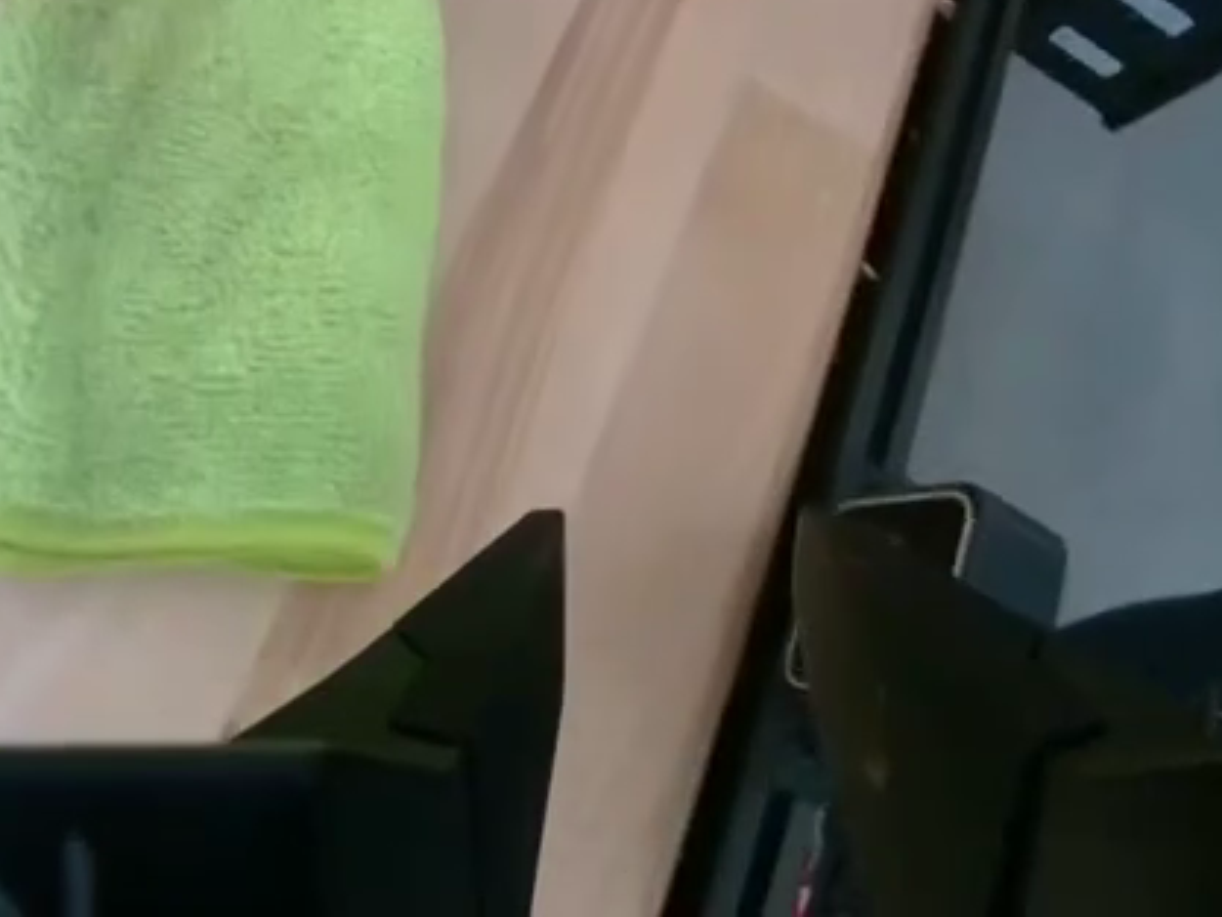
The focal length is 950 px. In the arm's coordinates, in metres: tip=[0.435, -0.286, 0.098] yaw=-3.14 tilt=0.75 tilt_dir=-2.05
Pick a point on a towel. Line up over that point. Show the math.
Towel: pixel (174, 247)
Spot straight below the gripper: (453, 621)
Offset right in the picture ≈ -0.061 m
Offset up in the picture ≈ 0.061 m
Picture right, in the arm's axes = (cos(yaw), sin(yaw)) = (cos(-3.14), sin(-3.14)) = (-1.000, -0.002)
Picture up, in the arm's axes = (-sin(yaw), cos(yaw)) = (0.002, -1.000)
Move = offset right × picture right + offset up × picture up = -0.061 × (-1.000, -0.002) + 0.061 × (0.002, -1.000) = (0.061, -0.061) m
New position = tip + move = (0.435, -0.286) + (0.061, -0.061) = (0.496, -0.347) m
Length of the move = √(0.061² + (-0.061)²) = 0.086 m
Already lined up (within 0.02 m)? 0.086 ≥ 0.02, so no
